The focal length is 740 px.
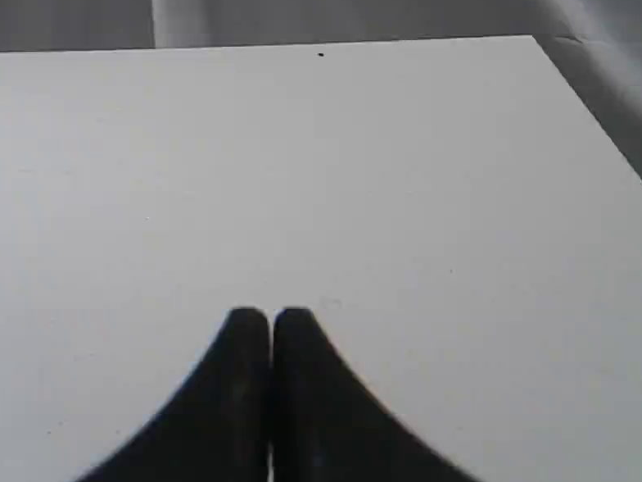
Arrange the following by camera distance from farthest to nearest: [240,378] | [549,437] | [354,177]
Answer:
1. [354,177]
2. [549,437]
3. [240,378]

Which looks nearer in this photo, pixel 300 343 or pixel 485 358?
pixel 300 343

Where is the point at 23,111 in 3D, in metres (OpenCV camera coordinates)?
(-0.227, -0.099, 0.547)

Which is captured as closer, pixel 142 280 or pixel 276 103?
pixel 142 280

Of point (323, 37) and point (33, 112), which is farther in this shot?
point (323, 37)

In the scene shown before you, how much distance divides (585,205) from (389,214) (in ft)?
0.38

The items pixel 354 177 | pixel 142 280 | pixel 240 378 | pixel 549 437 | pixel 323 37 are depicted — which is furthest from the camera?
pixel 323 37

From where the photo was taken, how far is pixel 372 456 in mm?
74

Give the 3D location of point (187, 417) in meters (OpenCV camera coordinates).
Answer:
(-0.015, 0.019, 0.081)

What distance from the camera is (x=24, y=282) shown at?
15.43 inches

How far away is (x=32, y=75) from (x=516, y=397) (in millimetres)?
464

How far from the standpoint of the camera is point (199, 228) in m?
0.43

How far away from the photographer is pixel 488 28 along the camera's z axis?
4.177 ft

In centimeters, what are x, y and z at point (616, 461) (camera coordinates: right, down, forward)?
(12.0, 8.9, 32.3)

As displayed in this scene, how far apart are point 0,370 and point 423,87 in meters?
0.37

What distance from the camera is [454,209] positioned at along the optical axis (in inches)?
17.92

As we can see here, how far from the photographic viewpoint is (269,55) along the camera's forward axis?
0.63 metres

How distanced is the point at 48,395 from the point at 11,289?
77 mm

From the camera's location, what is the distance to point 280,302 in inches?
15.27

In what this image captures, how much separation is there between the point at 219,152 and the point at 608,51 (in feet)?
3.34

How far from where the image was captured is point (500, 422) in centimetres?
33.6

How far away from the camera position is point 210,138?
1.699 feet

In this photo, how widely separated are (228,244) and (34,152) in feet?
0.58
